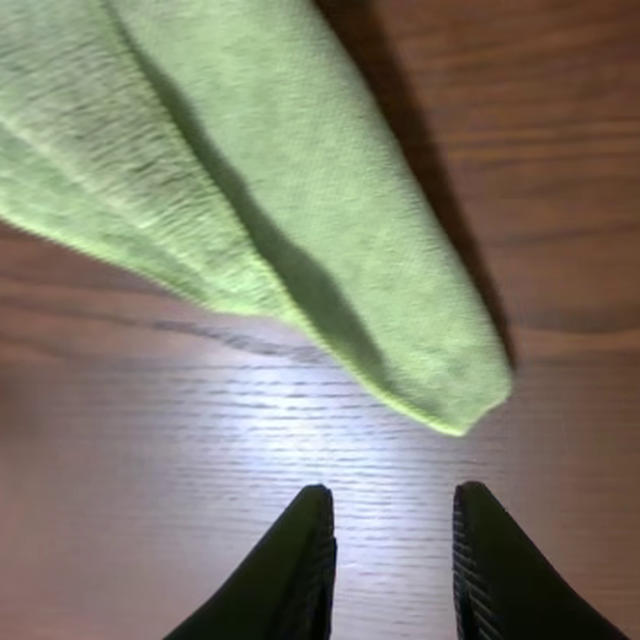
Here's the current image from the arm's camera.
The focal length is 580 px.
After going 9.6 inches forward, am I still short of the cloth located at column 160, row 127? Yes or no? no
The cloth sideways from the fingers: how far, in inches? 2.8 inches left
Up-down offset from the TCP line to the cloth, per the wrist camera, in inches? 2.0 inches up
